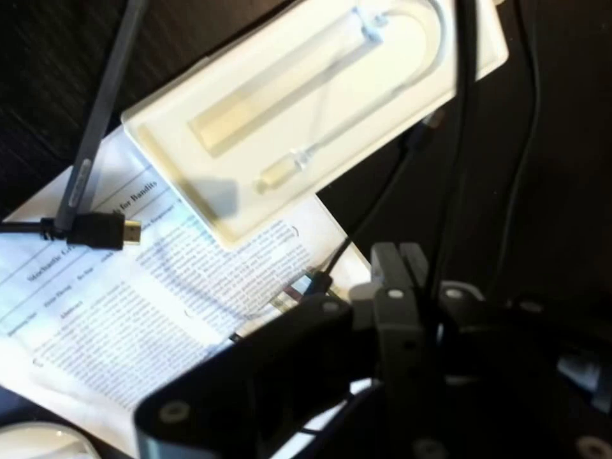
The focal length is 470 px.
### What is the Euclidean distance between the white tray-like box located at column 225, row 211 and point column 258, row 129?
My estimate is 0.050 metres.

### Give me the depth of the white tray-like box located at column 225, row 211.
About 0.267 metres.

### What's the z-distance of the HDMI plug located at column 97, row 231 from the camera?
The depth is 0.256 metres.

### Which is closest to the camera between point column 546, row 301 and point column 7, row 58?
Point column 546, row 301.

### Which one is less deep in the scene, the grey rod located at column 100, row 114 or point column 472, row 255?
That's the grey rod located at column 100, row 114.

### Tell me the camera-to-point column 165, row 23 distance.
0.236 metres.

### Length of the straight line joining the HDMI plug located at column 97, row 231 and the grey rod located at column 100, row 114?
About 0.063 metres apart.

